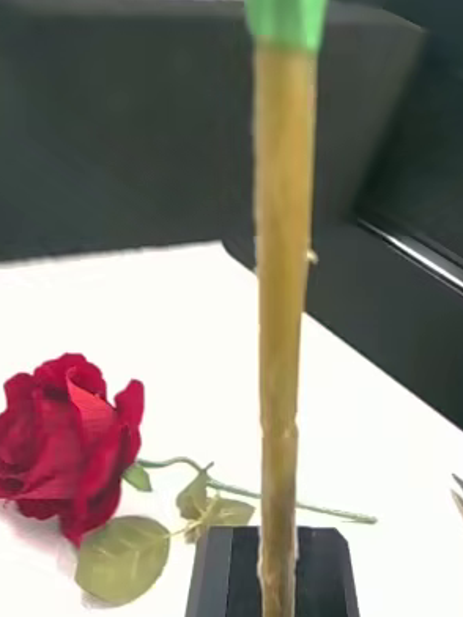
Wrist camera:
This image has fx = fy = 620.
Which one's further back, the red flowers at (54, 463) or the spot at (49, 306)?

The spot at (49, 306).

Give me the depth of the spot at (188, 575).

37.9 centimeters.

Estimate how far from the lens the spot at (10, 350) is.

43.0 centimeters.

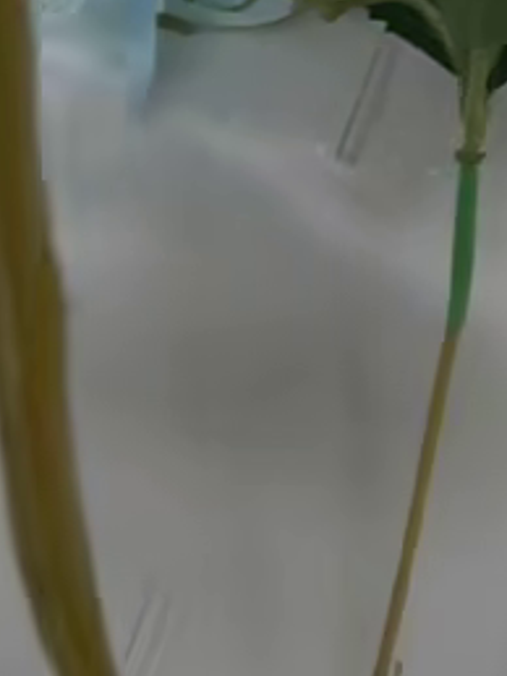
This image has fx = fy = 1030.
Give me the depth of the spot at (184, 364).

23.3 centimeters.

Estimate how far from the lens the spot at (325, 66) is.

24.8 centimeters.

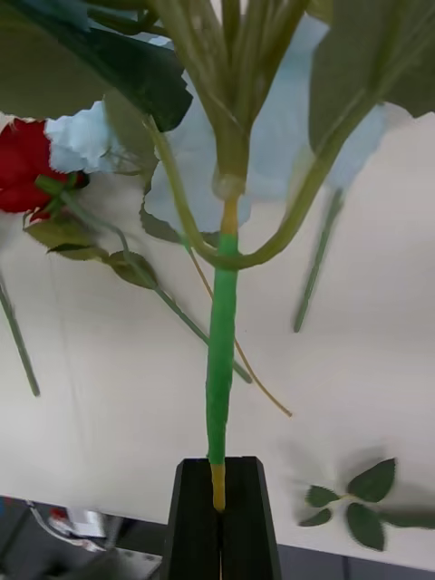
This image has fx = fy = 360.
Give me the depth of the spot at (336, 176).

28.6 centimeters.

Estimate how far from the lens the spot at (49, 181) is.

29.5 centimeters.

